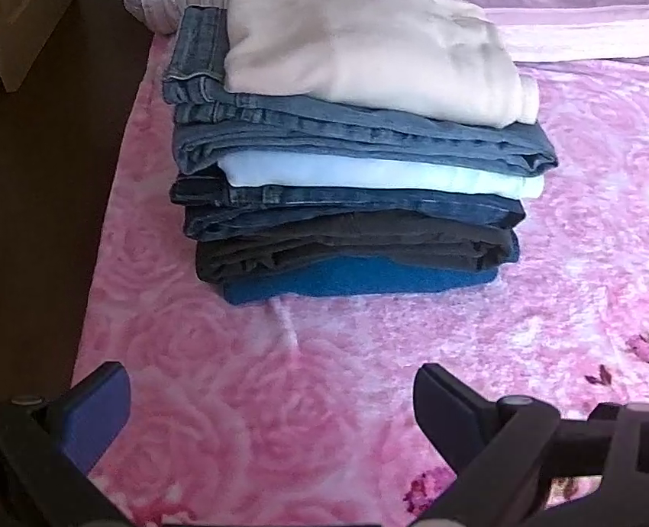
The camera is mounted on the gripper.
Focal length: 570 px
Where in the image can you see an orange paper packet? No orange paper packet in view
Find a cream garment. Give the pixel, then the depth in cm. (x=367, y=51), 39.0 centimeters
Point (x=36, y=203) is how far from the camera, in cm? 138.9 centimeters
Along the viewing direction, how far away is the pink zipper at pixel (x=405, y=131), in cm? No pink zipper visible
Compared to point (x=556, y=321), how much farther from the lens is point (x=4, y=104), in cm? 115.0 centimeters
